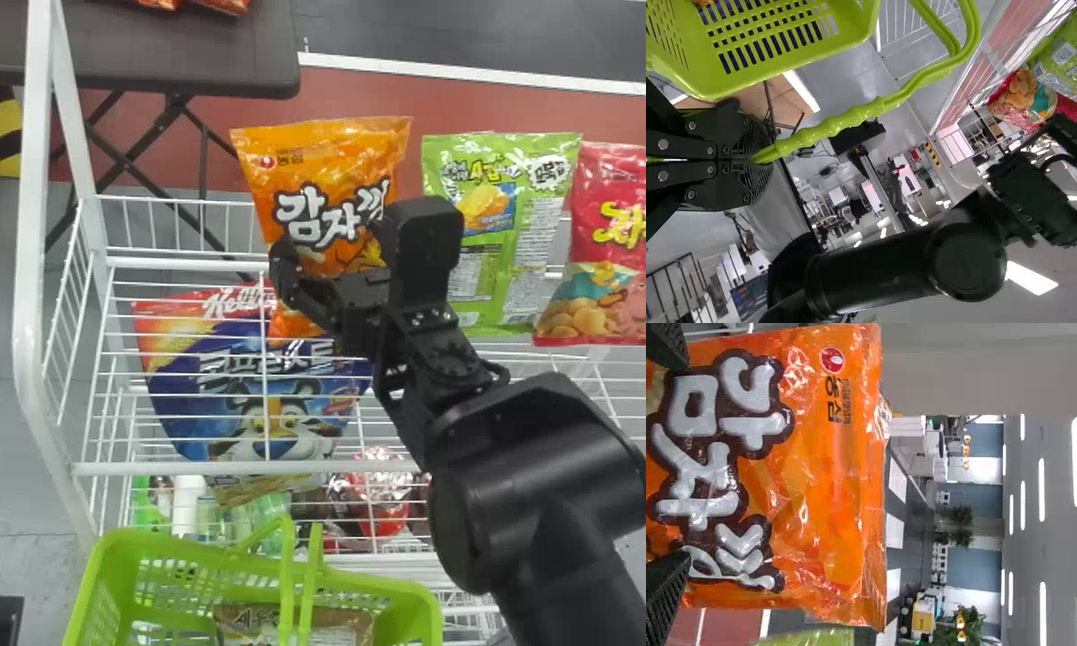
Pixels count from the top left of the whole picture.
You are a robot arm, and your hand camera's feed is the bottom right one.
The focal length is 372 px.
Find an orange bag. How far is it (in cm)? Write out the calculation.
Position in the image: (821, 489)
Endpoints: (710, 339), (710, 607)
Size in pixels = 607 − 339 = 268 px
True size ≈ 13.9 cm
Depth = focal length × true size / size in pixels = 372 × 13.9 / 268 = 19.3 cm
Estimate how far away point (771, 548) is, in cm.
18.3
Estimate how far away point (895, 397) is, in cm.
205.9
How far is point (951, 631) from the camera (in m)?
6.914
